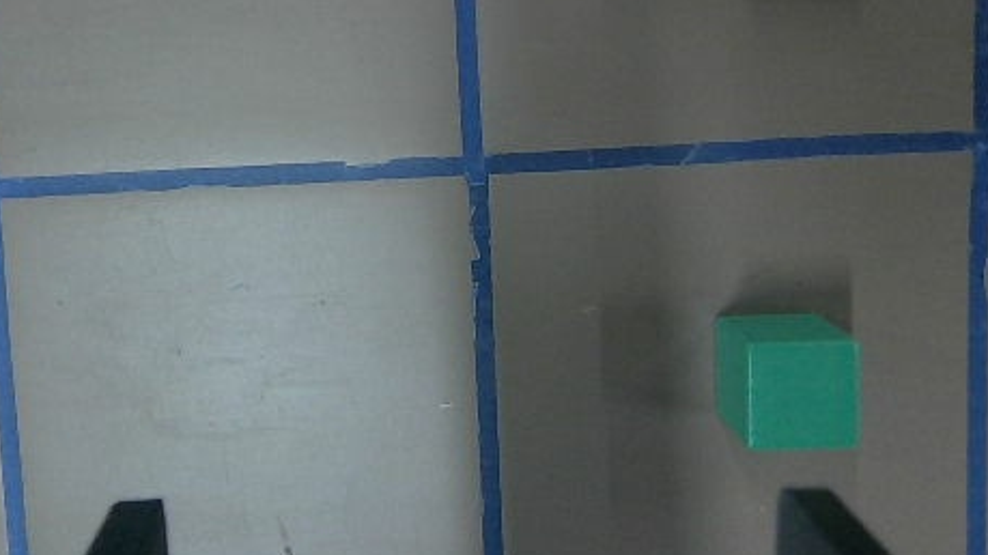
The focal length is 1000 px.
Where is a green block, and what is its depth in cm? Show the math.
Pixel: (784, 368)
Opposite edges: (717, 381), (859, 381)
Size in the image = 859 - 717 = 142 px
Physical size ≈ 6.1 cm
Depth = focal length × physical size / size in the image = 1000 × 6.1 / 142 = 43.0 cm
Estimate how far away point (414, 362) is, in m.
0.492
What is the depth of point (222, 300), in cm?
49.1
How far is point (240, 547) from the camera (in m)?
0.504
